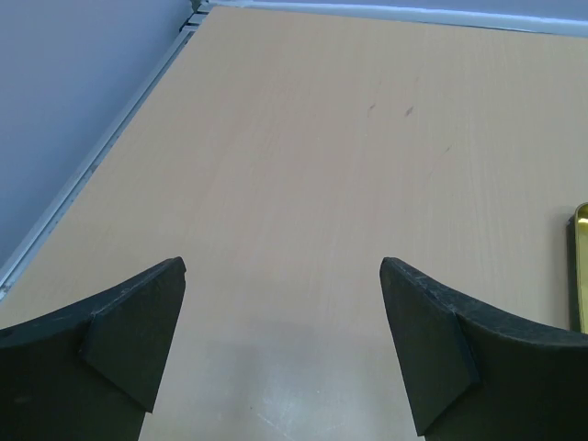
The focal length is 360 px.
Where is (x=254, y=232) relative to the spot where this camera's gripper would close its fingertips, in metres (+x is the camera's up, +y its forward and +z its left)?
(0.011, 0.112, 0.025)

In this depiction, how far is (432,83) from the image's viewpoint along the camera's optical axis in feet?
1.139

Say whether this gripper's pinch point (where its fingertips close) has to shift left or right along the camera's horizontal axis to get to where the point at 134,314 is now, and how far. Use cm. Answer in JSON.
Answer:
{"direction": "left", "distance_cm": 4.1}

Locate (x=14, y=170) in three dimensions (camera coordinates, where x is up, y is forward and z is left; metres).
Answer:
(0.045, 0.288, 0.229)

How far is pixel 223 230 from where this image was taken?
0.264 metres

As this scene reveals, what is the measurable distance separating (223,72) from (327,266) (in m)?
0.249

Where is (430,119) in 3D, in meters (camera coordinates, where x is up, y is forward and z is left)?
(0.094, 0.318, -0.119)

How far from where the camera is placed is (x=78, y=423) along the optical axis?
0.077m

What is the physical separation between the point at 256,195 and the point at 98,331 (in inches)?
7.98

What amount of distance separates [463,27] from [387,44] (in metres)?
0.095

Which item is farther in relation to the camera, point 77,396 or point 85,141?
point 85,141

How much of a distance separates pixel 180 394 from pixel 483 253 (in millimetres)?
212

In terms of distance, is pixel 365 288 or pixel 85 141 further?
pixel 85 141

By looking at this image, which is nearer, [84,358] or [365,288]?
[84,358]

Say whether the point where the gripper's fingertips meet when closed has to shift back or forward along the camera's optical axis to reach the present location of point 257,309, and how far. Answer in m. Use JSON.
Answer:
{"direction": "forward", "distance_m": 0.080}

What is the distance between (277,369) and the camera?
20.8cm

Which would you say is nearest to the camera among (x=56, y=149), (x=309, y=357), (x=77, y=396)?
(x=77, y=396)

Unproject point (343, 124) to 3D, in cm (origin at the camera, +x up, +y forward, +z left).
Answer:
(9.0, 32.0, -4.1)

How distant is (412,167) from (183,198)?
185 mm

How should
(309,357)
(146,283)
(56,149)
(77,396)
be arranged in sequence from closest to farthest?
(77,396), (146,283), (309,357), (56,149)

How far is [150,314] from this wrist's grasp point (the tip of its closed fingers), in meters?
0.055

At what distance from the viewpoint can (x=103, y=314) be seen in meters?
0.087

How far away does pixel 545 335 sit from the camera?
6.6cm

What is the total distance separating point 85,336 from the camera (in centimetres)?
7.9

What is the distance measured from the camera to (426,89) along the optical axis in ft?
1.123

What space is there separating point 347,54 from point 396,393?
1.084 ft

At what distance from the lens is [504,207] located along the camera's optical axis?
0.862ft
